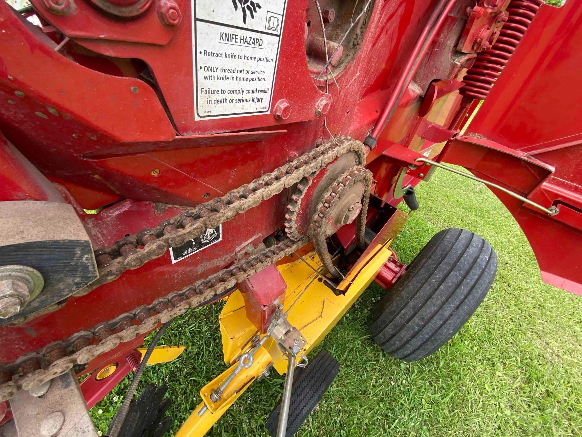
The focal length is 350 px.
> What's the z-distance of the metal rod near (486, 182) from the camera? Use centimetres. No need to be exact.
92 centimetres
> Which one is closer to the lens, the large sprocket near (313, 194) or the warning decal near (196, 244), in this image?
the warning decal
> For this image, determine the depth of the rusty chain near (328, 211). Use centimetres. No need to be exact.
72 centimetres
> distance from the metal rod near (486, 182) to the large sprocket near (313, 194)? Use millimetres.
507 millimetres
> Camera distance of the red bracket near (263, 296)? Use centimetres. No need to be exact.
74 centimetres
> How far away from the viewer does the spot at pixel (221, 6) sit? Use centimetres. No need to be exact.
43 centimetres
